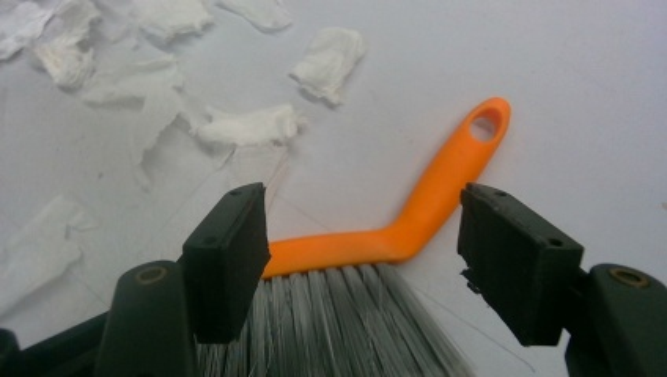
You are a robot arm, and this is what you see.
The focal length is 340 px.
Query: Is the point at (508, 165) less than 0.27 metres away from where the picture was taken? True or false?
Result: true
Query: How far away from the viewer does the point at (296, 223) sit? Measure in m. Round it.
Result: Its depth is about 0.18 metres.
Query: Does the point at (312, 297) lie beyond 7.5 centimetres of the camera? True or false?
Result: true
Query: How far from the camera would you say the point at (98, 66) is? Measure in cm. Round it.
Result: 21 centimetres or so.
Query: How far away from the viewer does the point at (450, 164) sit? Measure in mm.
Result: The depth is 176 millimetres.
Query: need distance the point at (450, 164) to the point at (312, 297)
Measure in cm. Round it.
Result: Just about 10 centimetres.
